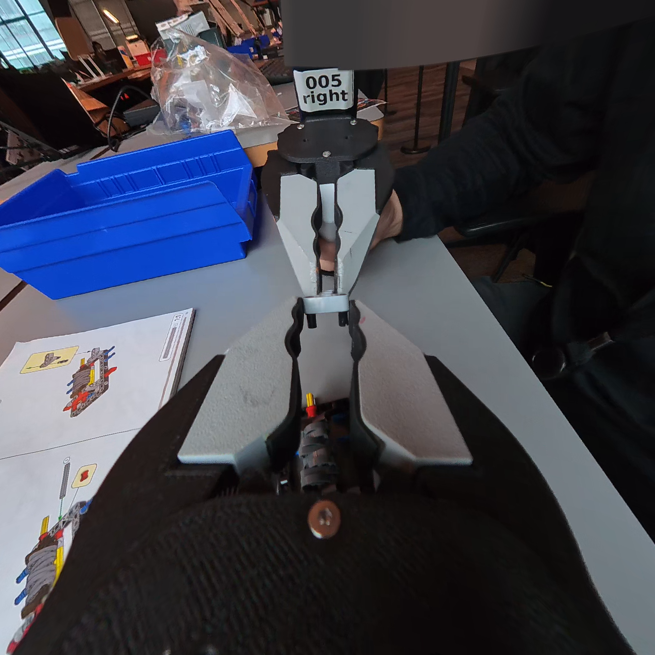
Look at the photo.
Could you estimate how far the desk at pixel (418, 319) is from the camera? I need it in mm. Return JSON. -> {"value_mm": 249}
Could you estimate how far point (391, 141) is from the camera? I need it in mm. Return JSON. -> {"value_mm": 2515}
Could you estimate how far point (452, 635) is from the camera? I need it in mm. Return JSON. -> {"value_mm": 38}
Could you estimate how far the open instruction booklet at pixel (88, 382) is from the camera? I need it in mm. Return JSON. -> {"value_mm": 253}
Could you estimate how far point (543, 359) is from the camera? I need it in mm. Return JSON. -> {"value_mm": 239}
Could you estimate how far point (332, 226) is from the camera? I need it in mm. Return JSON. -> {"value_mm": 221}
